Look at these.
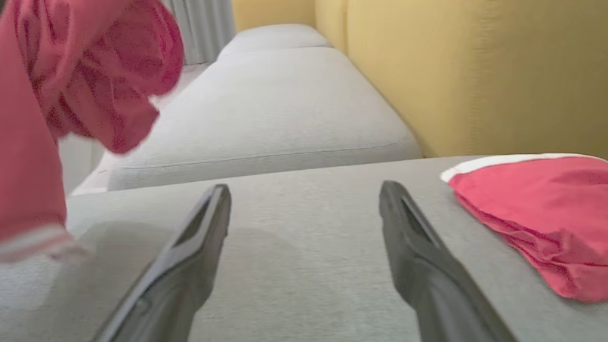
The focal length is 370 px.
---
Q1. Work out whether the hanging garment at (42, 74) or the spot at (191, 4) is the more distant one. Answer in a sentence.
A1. Of the hanging garment at (42, 74) and the spot at (191, 4), the more remote from the camera is the spot at (191, 4).

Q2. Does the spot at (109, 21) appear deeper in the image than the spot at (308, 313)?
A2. No.

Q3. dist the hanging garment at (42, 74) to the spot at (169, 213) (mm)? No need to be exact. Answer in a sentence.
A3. The actual distance between the hanging garment at (42, 74) and the spot at (169, 213) is close to 208 millimeters.

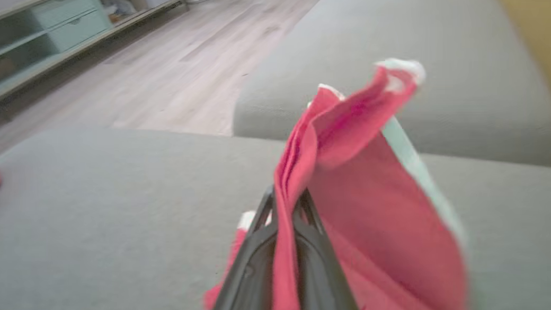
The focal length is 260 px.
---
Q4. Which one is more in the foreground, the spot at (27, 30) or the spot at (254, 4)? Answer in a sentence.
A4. The nearer to the camera, of the spot at (27, 30) and the spot at (254, 4), is the spot at (27, 30).

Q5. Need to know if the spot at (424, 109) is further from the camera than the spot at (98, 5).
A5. No.

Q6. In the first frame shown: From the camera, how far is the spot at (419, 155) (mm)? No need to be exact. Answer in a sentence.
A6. The spot at (419, 155) has a depth from the camera of 650 millimeters.

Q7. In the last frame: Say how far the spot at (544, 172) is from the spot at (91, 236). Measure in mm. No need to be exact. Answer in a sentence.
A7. As the crow flies, the spot at (544, 172) to the spot at (91, 236) is 477 millimeters.

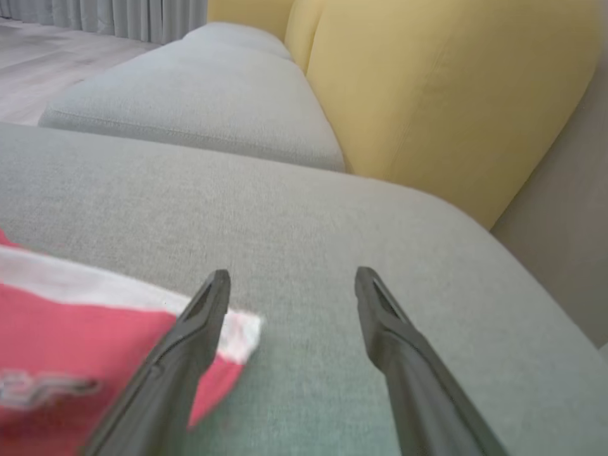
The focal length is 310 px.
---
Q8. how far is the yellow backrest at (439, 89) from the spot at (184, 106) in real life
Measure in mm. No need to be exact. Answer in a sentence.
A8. The distance from the spot at (184, 106) to the yellow backrest at (439, 89) is 433 millimeters.

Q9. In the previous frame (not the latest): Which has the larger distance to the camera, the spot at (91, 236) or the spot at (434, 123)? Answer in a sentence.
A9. Comparing how far the spot at (91, 236) and the spot at (434, 123) are from the camera, the farther is the spot at (434, 123).

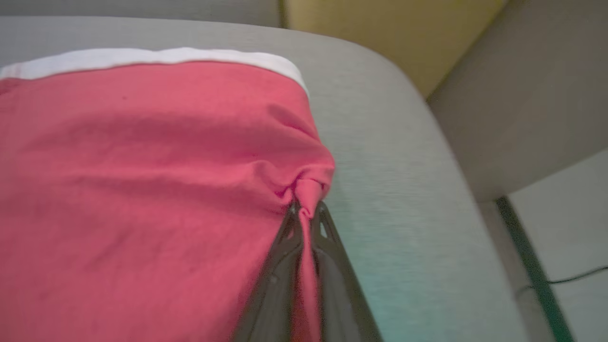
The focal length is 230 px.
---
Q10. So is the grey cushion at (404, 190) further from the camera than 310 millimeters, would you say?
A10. No.

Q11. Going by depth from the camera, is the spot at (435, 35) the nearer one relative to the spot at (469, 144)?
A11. Yes.

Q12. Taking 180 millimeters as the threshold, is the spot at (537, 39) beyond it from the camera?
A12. Yes.

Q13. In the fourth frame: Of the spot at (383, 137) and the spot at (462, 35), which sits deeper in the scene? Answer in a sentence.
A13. From the camera's viewpoint, the farther of the spot at (383, 137) and the spot at (462, 35) is the spot at (462, 35).

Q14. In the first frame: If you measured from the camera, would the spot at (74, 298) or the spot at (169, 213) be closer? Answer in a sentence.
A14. Out of the spot at (74, 298) and the spot at (169, 213), closest to the camera is the spot at (74, 298).

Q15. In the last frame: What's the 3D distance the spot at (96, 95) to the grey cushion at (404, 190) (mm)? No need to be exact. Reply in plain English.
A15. Straight-line distance, the spot at (96, 95) to the grey cushion at (404, 190): 217 millimeters.

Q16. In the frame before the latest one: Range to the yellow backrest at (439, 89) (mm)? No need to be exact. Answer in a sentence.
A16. The yellow backrest at (439, 89) lies at roughly 517 millimeters from the camera.

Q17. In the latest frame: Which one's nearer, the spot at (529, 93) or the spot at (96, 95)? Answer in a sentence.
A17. Between the spot at (529, 93) and the spot at (96, 95), the one more in the foreground is the spot at (96, 95).

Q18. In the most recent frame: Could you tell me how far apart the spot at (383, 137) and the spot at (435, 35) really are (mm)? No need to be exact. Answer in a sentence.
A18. Between the spot at (383, 137) and the spot at (435, 35), the distance is 281 millimeters.

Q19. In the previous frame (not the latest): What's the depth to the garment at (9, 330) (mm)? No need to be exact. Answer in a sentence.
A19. In camera coordinates, the garment at (9, 330) has a depth of 119 millimeters.

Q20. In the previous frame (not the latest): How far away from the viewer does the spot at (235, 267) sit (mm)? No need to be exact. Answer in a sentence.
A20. The spot at (235, 267) lies at roughly 217 millimeters from the camera.

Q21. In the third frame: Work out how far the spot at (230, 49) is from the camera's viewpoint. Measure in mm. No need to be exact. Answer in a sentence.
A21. The camera sees the spot at (230, 49) at a depth of 1211 millimeters.

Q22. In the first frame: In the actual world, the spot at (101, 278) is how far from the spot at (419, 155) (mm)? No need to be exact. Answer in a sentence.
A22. The straight-line distance between the spot at (101, 278) and the spot at (419, 155) is 520 millimeters.

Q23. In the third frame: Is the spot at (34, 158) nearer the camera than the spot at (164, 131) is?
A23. Yes.

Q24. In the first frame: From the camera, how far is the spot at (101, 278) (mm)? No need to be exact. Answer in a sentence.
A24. In camera coordinates, the spot at (101, 278) has a depth of 290 millimeters.

